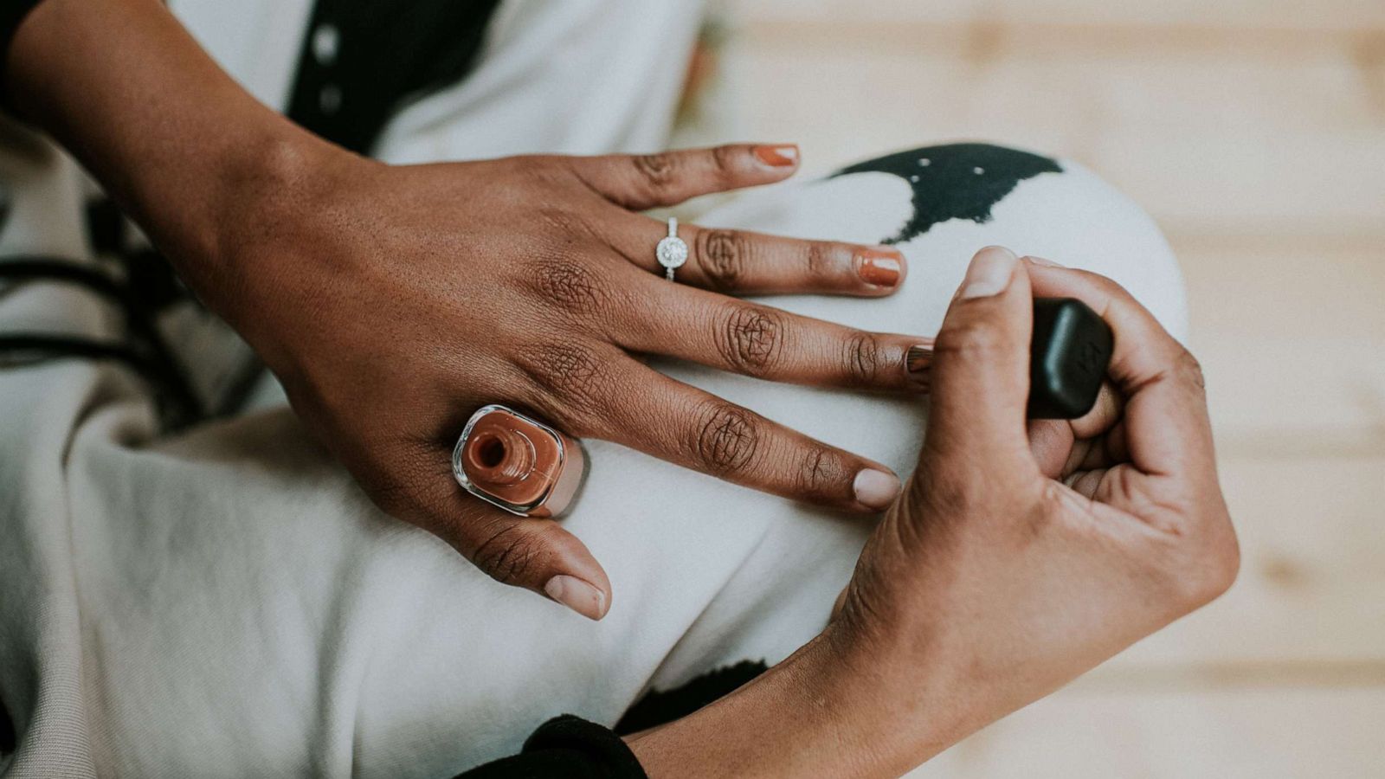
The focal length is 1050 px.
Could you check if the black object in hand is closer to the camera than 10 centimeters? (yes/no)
No.
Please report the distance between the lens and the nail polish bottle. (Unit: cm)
25 centimeters.
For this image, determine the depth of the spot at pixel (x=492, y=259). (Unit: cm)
27 centimeters.
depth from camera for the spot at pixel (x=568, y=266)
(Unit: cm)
27 centimeters.
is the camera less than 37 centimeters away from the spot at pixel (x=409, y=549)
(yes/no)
Yes.
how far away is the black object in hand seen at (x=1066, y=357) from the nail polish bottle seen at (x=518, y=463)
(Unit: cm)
13 centimeters.
